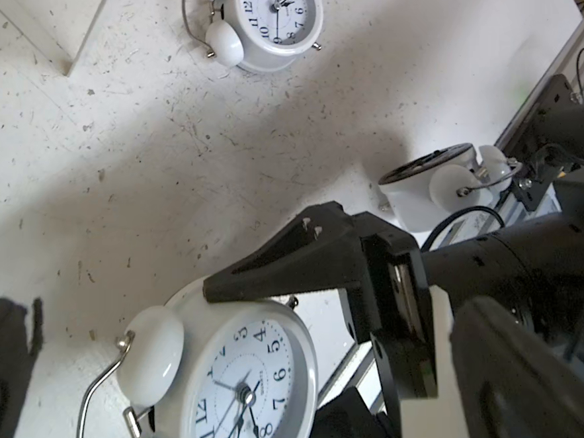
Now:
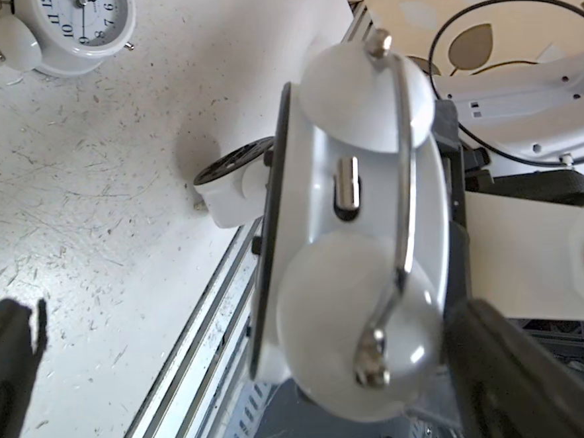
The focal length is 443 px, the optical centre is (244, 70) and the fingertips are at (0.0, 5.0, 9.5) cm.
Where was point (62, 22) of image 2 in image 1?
[260, 25]
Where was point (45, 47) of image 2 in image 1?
[247, 47]
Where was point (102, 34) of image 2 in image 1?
[293, 35]
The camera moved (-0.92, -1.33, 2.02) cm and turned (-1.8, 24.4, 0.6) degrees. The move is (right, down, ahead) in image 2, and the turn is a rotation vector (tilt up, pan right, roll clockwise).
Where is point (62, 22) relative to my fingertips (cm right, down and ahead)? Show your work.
Match in image 1: (260, 25)
Lens distortion: small
Corrected for the turn = (260, 25) rotated by (1.8, -24.4, -0.6) degrees = (61, 7)
Parallax in y = 7 − 22 = -15 px
Pixels from centre = 7 − 70 = -63 px
Depth = (focal length × move down − pixels from centre × move ahead) ÷ parallax = (443 × (-1.33) − (-63) × 2.02) ÷ (-15) = (-589.19 − (-127.26)) ÷ (-15) = -461.93 ÷ (-15) = 30.8 cm
Right of the camera ≈ -12.6 cm
Down from the camera ≈ -3.1 cm
Offset = (right, down, depth) − fingertips = (-12.6, -3.1, 30.8) − (0.0, 5.0, 9.5) = (-12.6, -8.1, 21.3) cm
Is that point where the fingertips would close? no
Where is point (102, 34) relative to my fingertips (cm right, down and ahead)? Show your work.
Match in image 1: (293, 35)
Lens distortion: small
Corrected for the turn = (293, 35) rotated by (1.8, -24.4, -0.6) degrees = (99, 19)
Parallax in y = 19 − 34 = -15 px
Pixels from centre = 19 − 70 = -51 px
Depth = (focal length × move down − pixels from centre × move ahead) ÷ parallax = (443 × (-1.33) − (-51) × 2.02) ÷ (-15) = (-589.19 − (-103.02)) ÷ (-15) = -486.17 ÷ (-15) = 32.4 cm
Right of the camera ≈ -10.3 cm
Down from the camera ≈ -2.5 cm
Offset = (right, down, depth) − fingertips = (-10.3, -2.5, 32.4) − (0.0, 5.0, 9.5) = (-10.3, -7.5, 22.9) cm
Is that point where the fingertips would close? no
